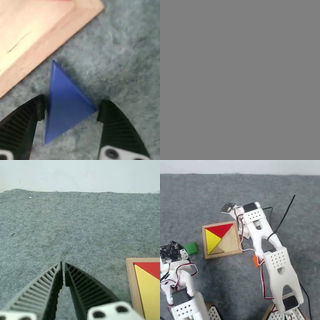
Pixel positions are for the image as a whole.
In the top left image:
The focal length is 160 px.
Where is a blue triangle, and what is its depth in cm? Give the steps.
Position in the image: (64, 102)
Edges: (48, 102), (95, 106)
Size in the image = sqrt((95 - 48)^2 + (106 - 102)^2) = 47 px
True size ≈ 3.2 cm
Distance = focal length * true size / size in the image = 160 * 3.2 / 47 = 10.9 cm
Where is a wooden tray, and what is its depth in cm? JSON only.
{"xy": [46, 49], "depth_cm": 9.2}
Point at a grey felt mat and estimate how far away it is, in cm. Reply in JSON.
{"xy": [131, 42], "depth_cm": 9.9}
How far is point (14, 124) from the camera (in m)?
0.092
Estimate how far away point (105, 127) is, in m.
0.092
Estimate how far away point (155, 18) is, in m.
0.093
